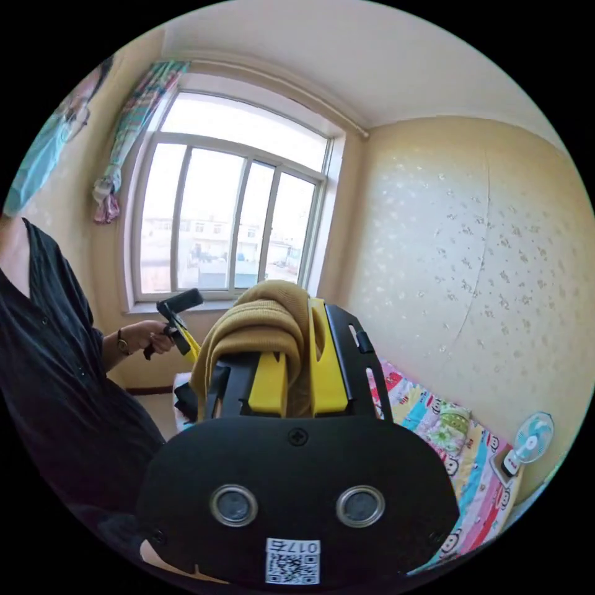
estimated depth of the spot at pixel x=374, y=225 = 159.9 centimeters.
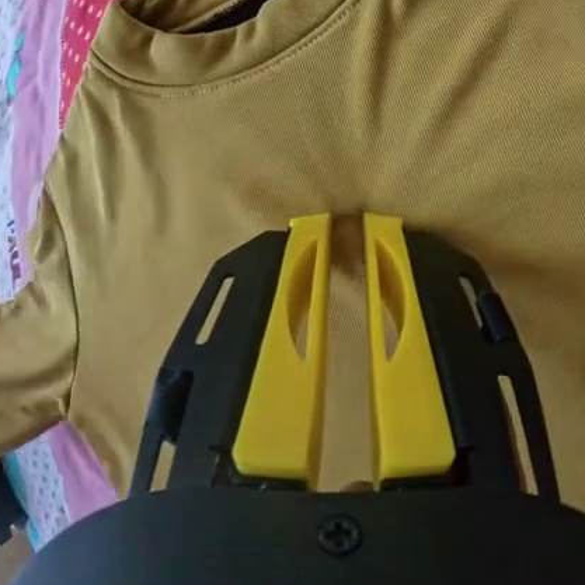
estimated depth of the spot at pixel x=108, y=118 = 22.5 centimeters.
